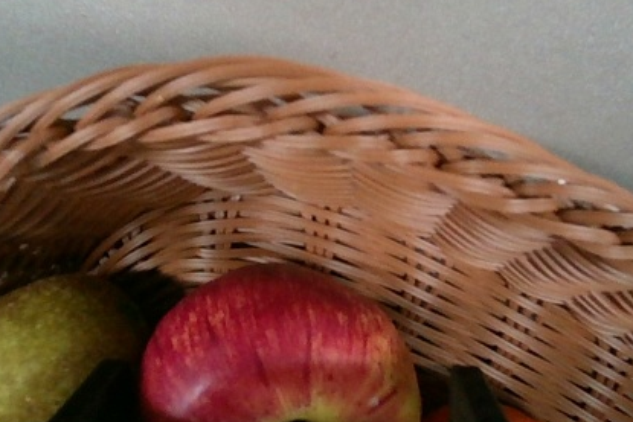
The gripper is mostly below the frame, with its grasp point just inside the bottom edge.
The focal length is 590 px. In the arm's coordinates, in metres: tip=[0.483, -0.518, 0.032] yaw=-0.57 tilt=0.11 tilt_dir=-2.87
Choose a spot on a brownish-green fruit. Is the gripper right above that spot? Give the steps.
Brownish-green fruit: at (2, 366)
Spot straight below the gripper: (291, 403)
Offset right in the image ≈ -0.063 m
Offset up in the image ≈ 0.025 m
Image right, in the arm's axes = (cos(yaw), sin(yaw)) = (cos(-0.57), sin(-0.57)) = (0.842, -0.540)
Image up, in the arm's axes = (-sin(yaw), cos(yaw)) = (0.540, 0.842)
Move = offset right * image right + offset up * image up = -0.063 * (0.842, -0.540) + 0.025 * (0.540, 0.842) = (-0.040, 0.055) m
Goal = tip + move = (0.483, -0.518) + (-0.040, 0.055) = (0.443, -0.463) m
Distance to move = sqrt((-0.040)^2 + 0.055^2) = 0.068 m
Lined up (within 0.02 m)? 0.068 >= 0.02, so no
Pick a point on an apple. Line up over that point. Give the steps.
Apple: at (278, 401)
Spot straight below the gripper: (291, 403)
Offset right in the image ≈ 0.003 m
Offset up in the image ≈ 0.021 m
Image right, in the arm's axes = (cos(yaw), sin(yaw)) = (cos(-0.57), sin(-0.57)) = (0.842, -0.540)
Image up, in the arm's axes = (-sin(yaw), cos(yaw)) = (0.540, 0.842)
Move = offset right * image right + offset up * image up = 0.003 * (0.842, -0.540) + 0.021 * (0.540, 0.842) = (0.014, 0.016) m
Goal = tip + move = (0.483, -0.518) + (0.014, 0.016) = (0.497, -0.502) m
Distance to move = sqrt(0.014^2 + 0.016^2) = 0.021 m
Lined up to begin with (within 0.02 m)? 0.021 >= 0.02, so no
